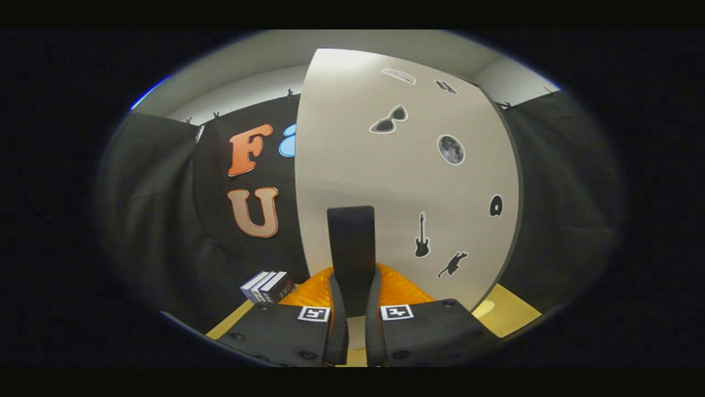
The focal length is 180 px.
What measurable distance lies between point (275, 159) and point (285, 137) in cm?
14.8

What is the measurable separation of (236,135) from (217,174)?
0.32 metres

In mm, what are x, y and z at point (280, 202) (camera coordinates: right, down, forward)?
(-404, -18, 902)

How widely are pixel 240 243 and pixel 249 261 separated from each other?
0.456 ft

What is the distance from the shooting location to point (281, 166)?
888mm

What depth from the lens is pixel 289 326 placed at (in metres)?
0.06

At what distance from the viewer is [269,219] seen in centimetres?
91.5

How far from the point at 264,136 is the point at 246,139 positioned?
0.449ft

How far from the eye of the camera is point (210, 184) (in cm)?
89.3

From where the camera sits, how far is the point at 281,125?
871mm

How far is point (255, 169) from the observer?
0.90 meters

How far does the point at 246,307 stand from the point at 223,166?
37.49 inches

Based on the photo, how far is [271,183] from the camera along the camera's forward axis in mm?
900

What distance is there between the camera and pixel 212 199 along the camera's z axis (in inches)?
35.66

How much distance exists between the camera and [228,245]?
0.94 m

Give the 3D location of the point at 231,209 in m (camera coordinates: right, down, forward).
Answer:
(-0.784, 0.026, 0.933)

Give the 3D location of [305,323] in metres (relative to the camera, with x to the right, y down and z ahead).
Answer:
(-0.023, 0.061, 0.062)

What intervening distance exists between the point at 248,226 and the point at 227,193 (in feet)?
0.94
